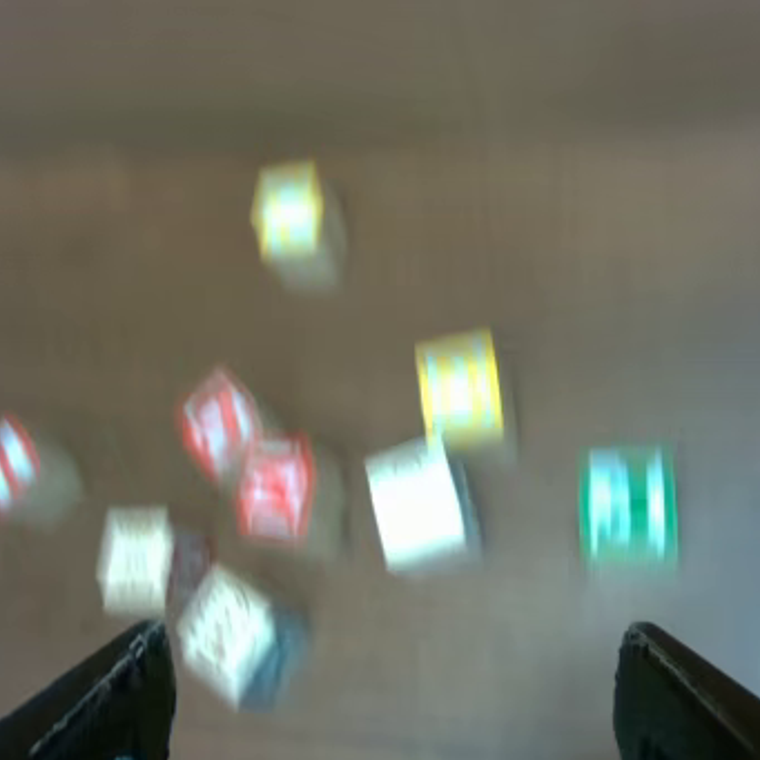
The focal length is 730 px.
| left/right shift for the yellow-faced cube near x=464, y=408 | right by 0.026 m |
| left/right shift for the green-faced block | right by 0.076 m |
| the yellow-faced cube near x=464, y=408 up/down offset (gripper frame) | down by 0.042 m |
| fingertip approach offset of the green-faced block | 0.130 m |
